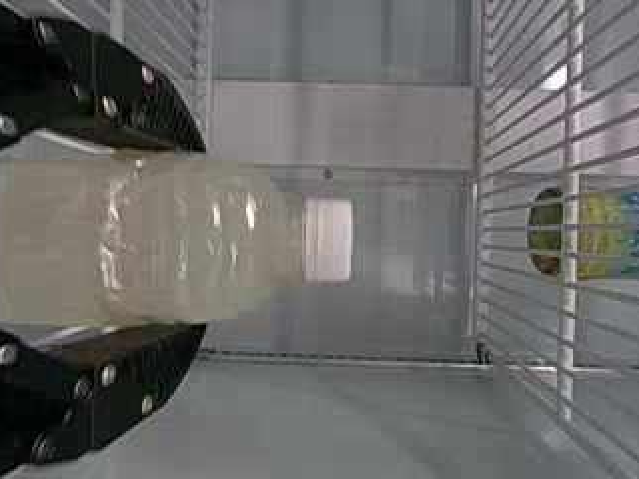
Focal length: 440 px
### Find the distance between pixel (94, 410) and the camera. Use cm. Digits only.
12.0

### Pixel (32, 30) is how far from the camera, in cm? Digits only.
11.0

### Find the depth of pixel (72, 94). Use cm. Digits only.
12.2

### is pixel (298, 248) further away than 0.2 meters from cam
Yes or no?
No.

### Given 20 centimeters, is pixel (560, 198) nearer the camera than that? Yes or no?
No.

